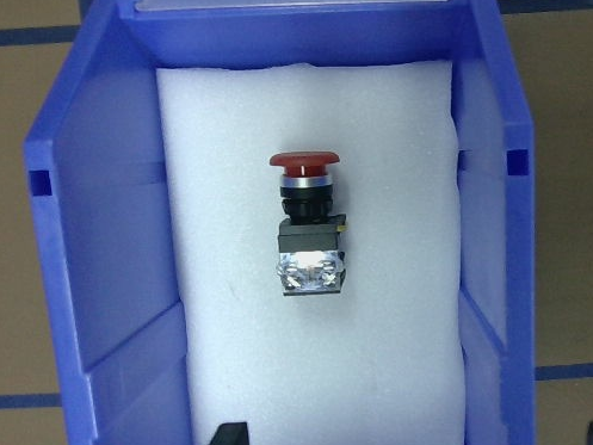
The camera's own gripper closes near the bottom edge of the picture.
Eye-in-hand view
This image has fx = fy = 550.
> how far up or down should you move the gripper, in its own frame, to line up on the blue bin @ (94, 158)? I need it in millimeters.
up: 82 millimeters
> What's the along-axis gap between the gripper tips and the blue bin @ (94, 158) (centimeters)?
9.9 centimeters
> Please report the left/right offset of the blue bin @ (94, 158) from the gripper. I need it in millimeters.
left: 142 millimeters
